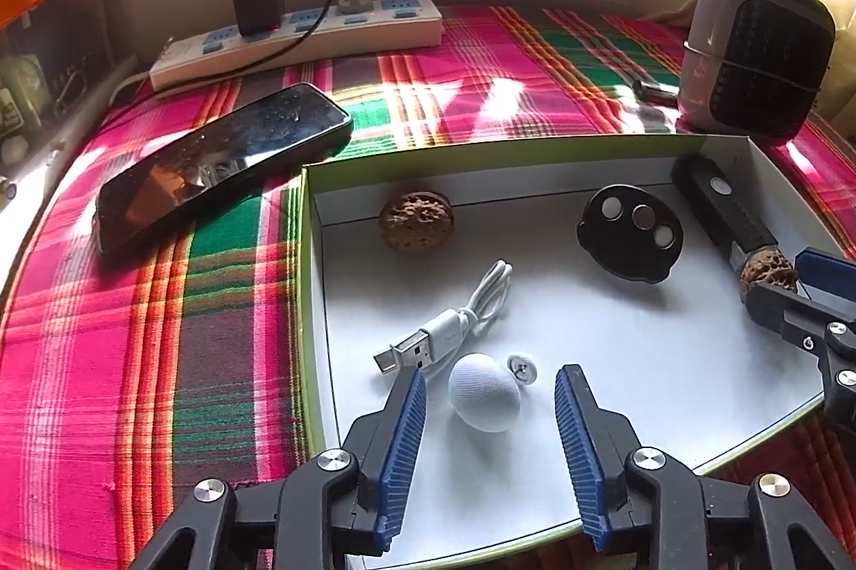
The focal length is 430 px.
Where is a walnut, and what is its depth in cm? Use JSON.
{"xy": [417, 221], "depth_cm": 16.1}
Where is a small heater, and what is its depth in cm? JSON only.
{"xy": [756, 65], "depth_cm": 22.4}
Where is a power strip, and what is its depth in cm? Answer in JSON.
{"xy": [392, 31], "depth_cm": 30.0}
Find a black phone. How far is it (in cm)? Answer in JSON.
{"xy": [218, 159], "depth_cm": 19.6}
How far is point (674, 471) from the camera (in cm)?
7.2
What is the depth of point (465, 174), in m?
0.184
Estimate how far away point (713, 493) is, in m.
0.069
